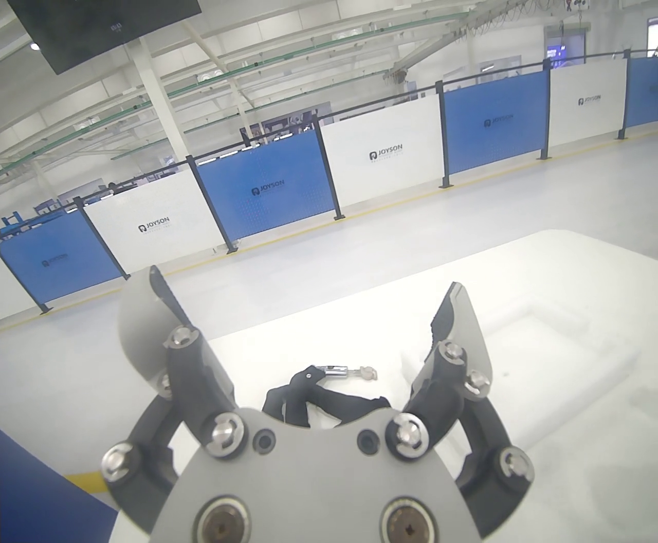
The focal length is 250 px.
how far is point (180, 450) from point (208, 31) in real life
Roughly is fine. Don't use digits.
five hundred sixty centimetres
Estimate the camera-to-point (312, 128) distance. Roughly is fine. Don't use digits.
two hundred ninety-four centimetres
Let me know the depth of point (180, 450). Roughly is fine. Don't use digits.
thirty-seven centimetres
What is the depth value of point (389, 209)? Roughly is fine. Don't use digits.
three hundred eight centimetres
